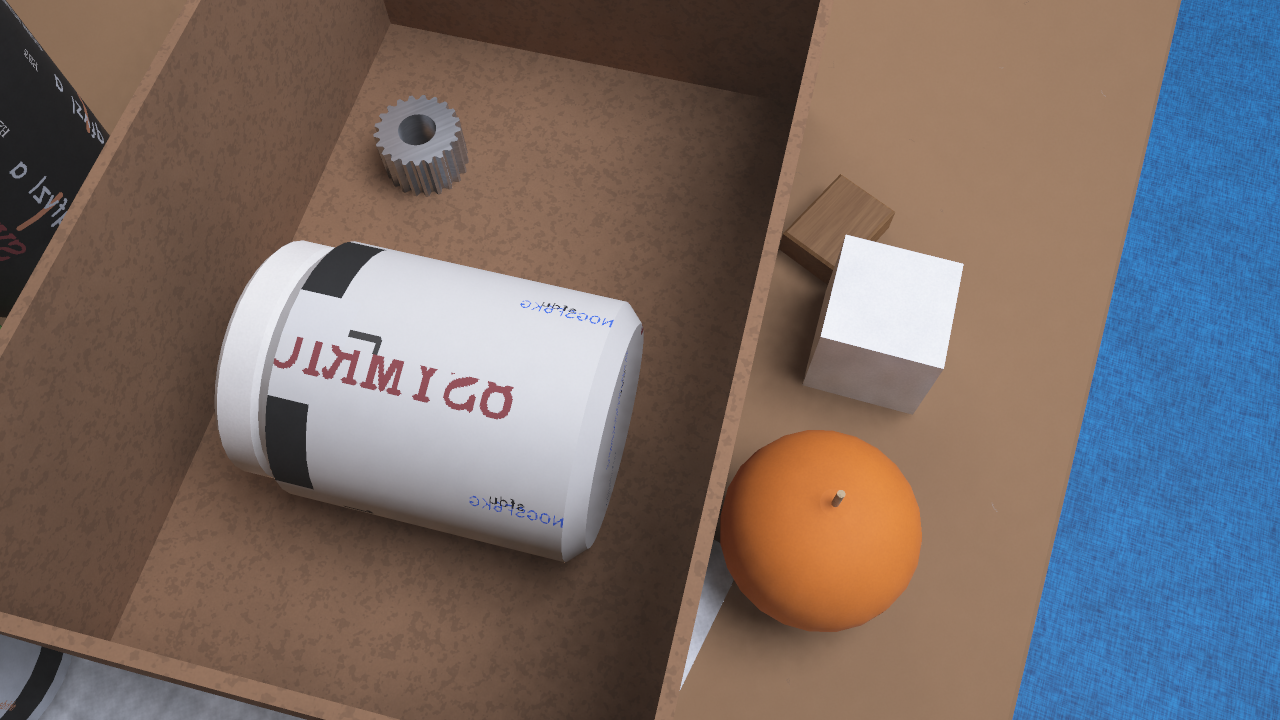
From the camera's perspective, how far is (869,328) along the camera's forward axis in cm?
36.3

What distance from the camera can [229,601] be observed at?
14.22 inches

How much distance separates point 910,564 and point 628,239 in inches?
6.98

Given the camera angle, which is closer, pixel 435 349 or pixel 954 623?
pixel 435 349

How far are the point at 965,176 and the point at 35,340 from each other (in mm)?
357

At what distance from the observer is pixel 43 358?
0.948 ft

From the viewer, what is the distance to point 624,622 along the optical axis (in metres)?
0.358

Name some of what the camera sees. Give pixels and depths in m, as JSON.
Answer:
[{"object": "gear", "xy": [428, 158], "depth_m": 0.413}]

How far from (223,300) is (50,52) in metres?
0.191

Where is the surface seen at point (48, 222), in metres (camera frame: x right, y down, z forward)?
(-0.219, -0.051, 0.376)

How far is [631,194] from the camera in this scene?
432mm

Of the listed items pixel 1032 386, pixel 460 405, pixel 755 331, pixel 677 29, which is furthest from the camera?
pixel 677 29

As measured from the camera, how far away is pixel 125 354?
32.7 centimetres

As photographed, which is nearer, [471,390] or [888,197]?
[471,390]

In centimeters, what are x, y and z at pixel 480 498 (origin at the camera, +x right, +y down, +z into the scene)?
(-4.8, 4.2, 30.7)

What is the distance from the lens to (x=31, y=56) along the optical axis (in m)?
0.351

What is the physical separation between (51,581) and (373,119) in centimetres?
22.9

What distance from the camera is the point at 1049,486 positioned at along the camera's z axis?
38.4cm
